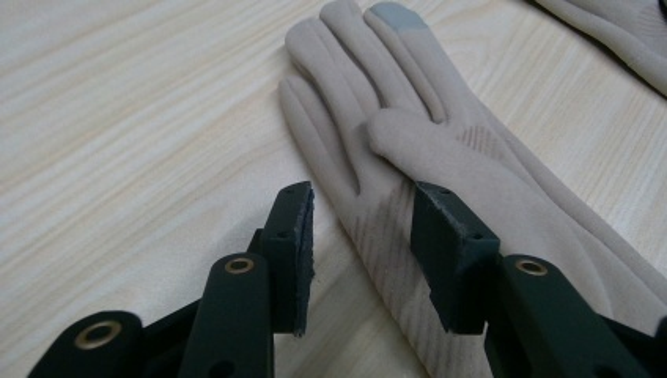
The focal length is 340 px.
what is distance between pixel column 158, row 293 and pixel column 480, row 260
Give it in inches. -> That's roughly 4.0 in.
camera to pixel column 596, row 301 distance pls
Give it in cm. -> 9.7 cm.
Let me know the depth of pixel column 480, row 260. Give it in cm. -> Depth: 7.2 cm.
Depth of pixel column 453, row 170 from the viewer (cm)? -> Somewhere near 11.4 cm.
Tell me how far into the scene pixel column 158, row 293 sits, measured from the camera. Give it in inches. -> Pixel column 158, row 293 sits about 4.5 in away.
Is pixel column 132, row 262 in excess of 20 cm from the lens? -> no
